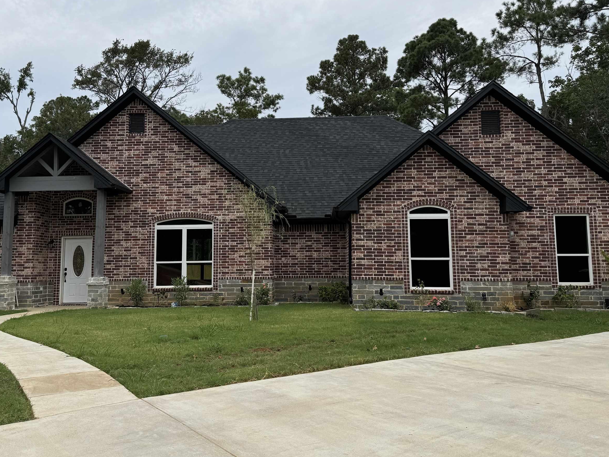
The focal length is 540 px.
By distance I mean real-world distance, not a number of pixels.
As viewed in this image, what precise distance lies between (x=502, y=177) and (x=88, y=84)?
1313 inches

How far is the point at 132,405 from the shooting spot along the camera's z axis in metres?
5.65

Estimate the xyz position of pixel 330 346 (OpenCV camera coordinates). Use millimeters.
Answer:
(438, 1988, 9275)

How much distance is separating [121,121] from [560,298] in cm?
1447

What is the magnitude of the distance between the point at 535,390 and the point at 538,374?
1031 millimetres

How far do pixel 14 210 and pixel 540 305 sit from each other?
1582cm

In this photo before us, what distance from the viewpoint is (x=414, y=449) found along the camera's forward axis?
4.45m

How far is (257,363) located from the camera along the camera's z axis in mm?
7854

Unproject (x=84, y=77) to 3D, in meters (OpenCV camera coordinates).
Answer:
(-16.51, -11.35, 39.50)

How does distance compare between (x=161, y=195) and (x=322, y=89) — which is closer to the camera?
(x=161, y=195)

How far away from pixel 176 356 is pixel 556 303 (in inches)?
468

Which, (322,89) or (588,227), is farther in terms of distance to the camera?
(322,89)

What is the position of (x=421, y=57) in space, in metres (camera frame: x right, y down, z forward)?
(8.62, -12.67, 39.74)

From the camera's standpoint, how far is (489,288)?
48.4 ft

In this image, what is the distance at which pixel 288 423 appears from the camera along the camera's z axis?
510cm

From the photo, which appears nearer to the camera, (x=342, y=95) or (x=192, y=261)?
(x=192, y=261)

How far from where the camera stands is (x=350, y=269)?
16.3 metres

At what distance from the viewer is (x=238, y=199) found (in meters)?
16.8

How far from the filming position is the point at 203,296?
16.9 m

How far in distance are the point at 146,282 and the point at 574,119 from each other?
107 ft

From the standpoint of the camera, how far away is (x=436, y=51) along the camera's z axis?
39.6 metres

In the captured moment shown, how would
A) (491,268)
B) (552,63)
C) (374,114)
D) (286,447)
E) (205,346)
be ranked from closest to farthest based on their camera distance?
(286,447) < (205,346) < (491,268) < (552,63) < (374,114)

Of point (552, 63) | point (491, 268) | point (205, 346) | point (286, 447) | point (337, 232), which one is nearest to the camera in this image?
point (286, 447)
